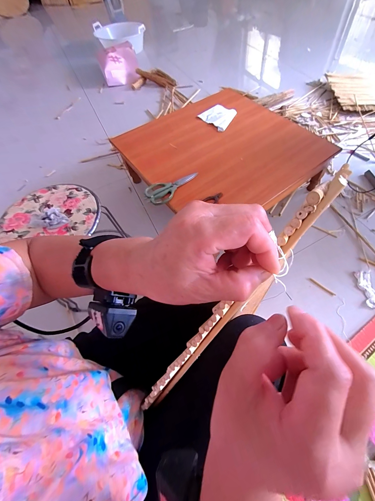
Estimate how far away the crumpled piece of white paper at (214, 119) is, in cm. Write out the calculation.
Endpoints: (199, 114), (224, 131)
Real size ≈ 14.3 cm
Size in the image = √((224 - 199)² + (131 - 114)²) = 30 px
Focal length ≈ 220 px
Distance = focal length · real size / size in the image = 220 · 14.3 / 30 = 104.9 cm
